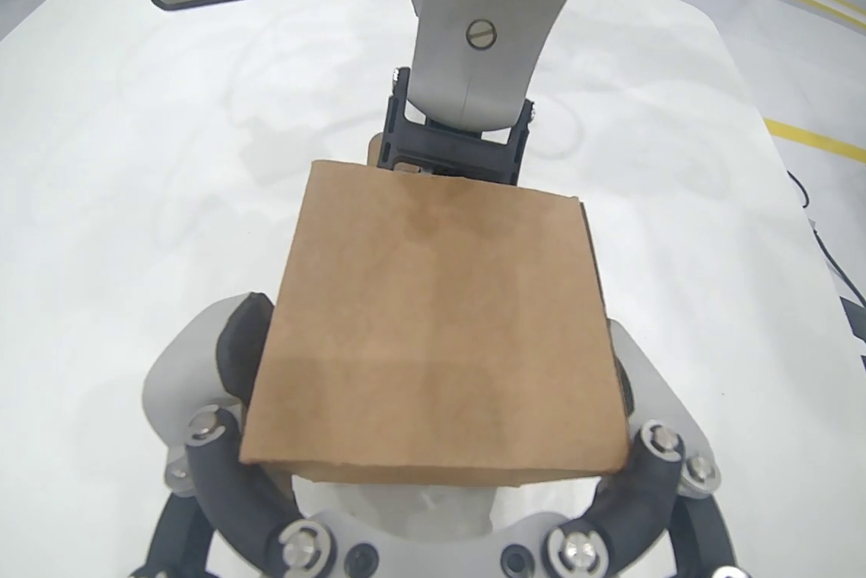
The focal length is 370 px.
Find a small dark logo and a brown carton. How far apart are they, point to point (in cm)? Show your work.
Small dark logo: at (482, 35), depth ≈ 9.8 cm
Brown carton: at (437, 342), depth ≈ 8.4 cm
Offset in the image plane ≈ 8.4 cm
Depth offset = 9.8 - 8.4 = 1.4 cm
Total distance = sqrt(offset in the image plane^2 + depth offset^2) = sqrt(8.4^2 + 1.4^2) = 8.5 cm
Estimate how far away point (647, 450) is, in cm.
7.7
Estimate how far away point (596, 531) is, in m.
0.062
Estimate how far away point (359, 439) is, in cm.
7.3
